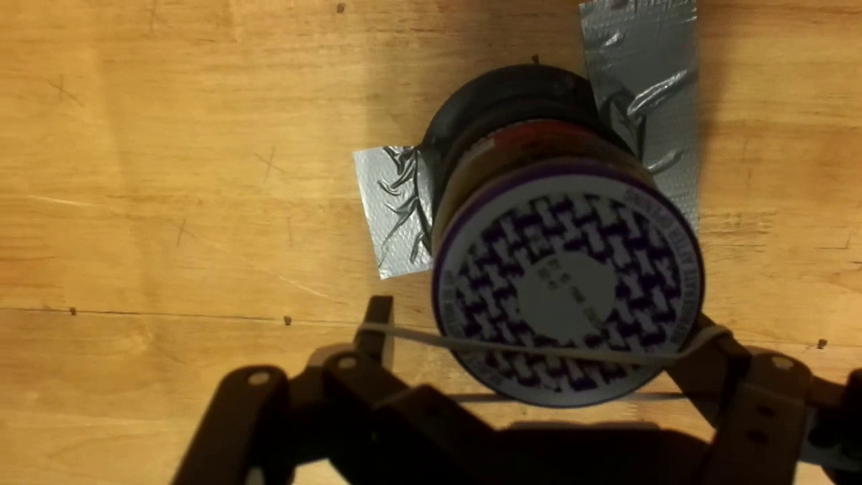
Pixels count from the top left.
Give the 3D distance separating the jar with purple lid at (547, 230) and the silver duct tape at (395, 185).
My estimate is 5.9 inches.

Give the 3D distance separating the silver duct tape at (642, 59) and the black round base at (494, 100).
Straight line: 2.7 inches.

